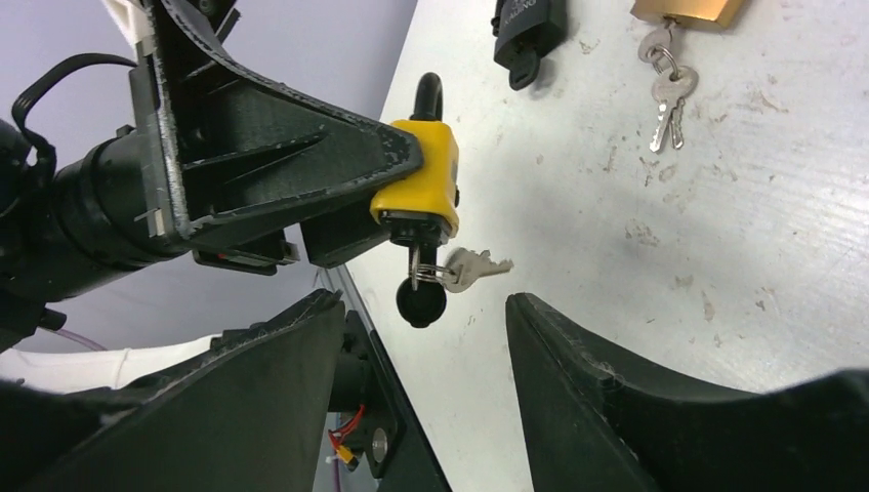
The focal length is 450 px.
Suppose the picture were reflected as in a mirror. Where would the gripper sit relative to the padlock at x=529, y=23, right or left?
Right

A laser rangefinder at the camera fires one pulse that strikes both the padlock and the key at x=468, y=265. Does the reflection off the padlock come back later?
Yes

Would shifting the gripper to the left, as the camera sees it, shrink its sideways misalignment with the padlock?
No

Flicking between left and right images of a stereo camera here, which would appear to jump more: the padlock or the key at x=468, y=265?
The key

